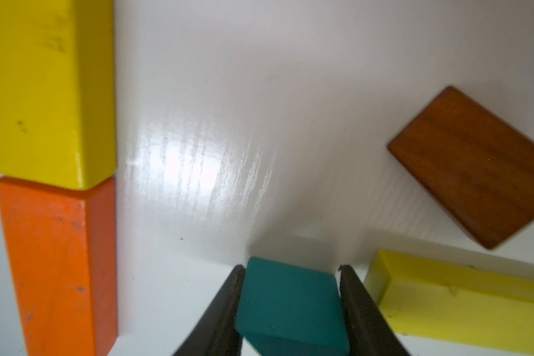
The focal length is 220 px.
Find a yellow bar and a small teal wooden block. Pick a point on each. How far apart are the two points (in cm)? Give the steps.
Yellow bar: pixel (40, 2), depth ≈ 6.0 cm
Small teal wooden block: pixel (289, 320), depth ≈ 7.7 cm
Difference in the image plane ≈ 11.3 cm
Depth difference = 7.7 − 6.0 = 1.7 cm
Straight-line distance = √(difference in the image plane² + depth difference²) = √(11.3² + 1.7²) = 11.4 cm
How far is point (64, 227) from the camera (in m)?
0.081
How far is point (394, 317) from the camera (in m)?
0.098
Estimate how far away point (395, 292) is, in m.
0.094
